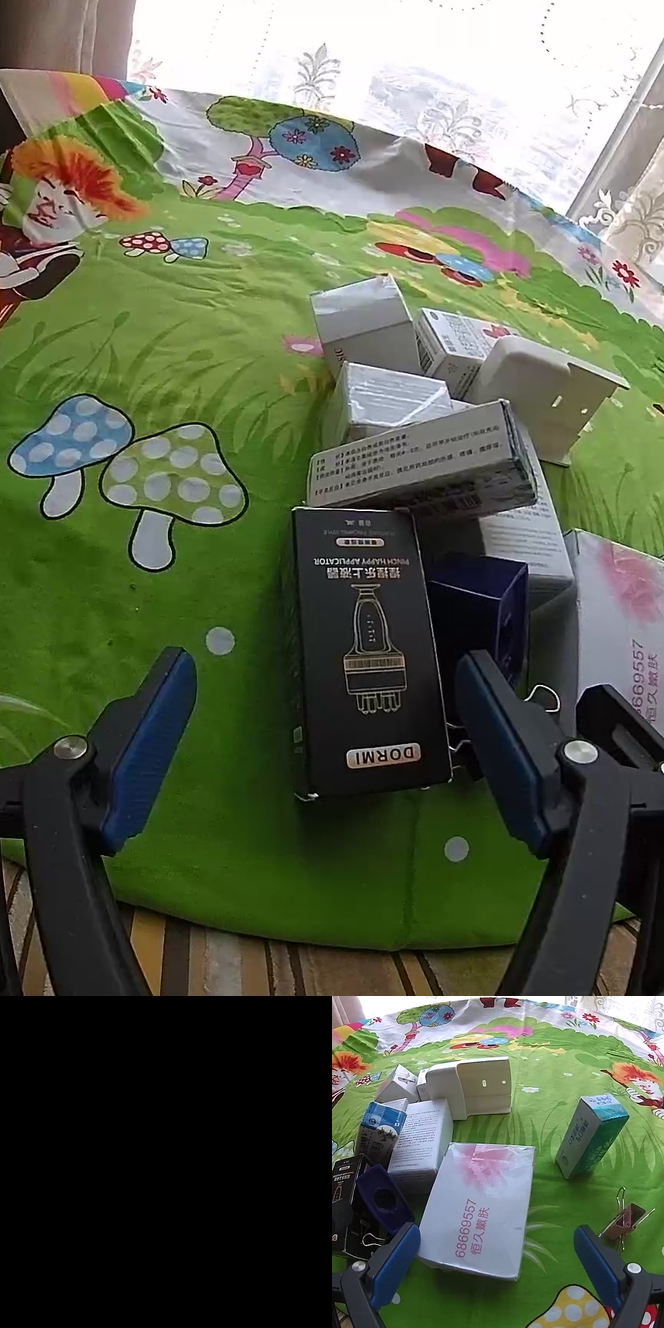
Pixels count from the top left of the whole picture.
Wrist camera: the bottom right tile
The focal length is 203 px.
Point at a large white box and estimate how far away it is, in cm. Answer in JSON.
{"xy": [478, 1206], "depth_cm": 12.2}
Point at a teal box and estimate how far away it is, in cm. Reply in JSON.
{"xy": [592, 1137], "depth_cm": 12.0}
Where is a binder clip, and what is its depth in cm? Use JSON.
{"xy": [624, 1223], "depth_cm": 11.6}
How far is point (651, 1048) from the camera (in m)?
0.314
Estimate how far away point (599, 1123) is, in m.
0.110
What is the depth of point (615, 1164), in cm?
17.2
